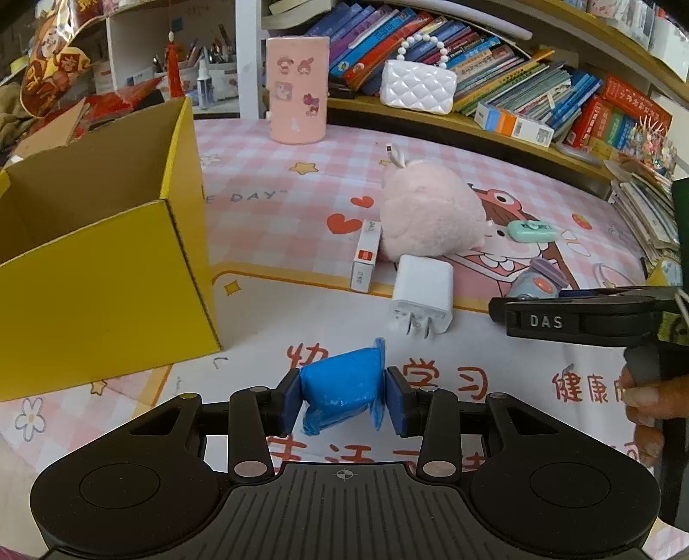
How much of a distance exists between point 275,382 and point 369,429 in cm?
6.4

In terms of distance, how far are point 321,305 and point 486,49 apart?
0.539 meters

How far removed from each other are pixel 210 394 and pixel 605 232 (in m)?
0.539

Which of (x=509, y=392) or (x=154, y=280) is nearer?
(x=154, y=280)

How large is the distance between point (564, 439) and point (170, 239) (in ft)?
0.525

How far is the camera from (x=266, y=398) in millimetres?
102

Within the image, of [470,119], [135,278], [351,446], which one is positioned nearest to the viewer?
[135,278]

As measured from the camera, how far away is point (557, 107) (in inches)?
17.22

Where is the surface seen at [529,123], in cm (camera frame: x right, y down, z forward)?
(32.0, -30.3, 43.7)

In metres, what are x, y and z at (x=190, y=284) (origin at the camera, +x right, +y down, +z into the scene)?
(-0.079, -0.006, 0.149)

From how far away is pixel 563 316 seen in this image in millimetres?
132

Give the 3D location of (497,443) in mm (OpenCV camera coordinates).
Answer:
(39, 39, 72)

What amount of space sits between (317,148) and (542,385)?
0.394 meters

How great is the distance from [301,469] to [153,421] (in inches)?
1.90

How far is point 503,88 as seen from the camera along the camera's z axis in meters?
0.446

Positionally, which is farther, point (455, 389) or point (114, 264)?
point (455, 389)

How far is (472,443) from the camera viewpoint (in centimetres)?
17.1

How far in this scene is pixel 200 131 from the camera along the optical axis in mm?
464

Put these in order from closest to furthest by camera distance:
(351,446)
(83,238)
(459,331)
(83,238) < (351,446) < (459,331)

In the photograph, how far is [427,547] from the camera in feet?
0.129

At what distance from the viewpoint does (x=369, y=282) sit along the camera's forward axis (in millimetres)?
236

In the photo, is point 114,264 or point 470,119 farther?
point 470,119

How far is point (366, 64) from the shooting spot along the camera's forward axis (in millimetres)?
470
